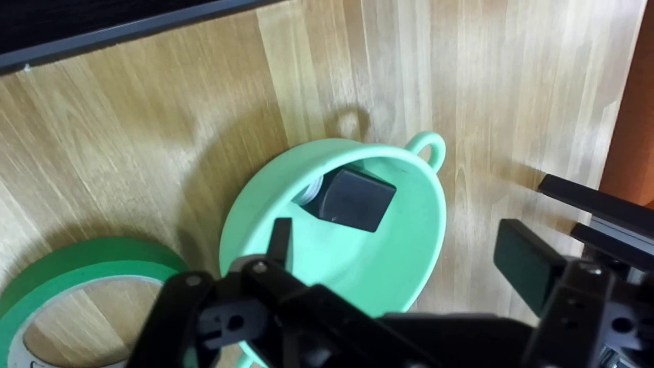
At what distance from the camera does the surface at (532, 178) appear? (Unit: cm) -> 41.5 centimeters
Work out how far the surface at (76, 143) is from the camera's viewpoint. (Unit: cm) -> 17.5 centimeters
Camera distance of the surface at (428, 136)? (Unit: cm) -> 24.6 centimeters
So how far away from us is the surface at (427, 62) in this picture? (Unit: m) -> 0.267 meters
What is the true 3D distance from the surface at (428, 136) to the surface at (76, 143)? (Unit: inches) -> 7.8 inches
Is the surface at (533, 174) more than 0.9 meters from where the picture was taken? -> No
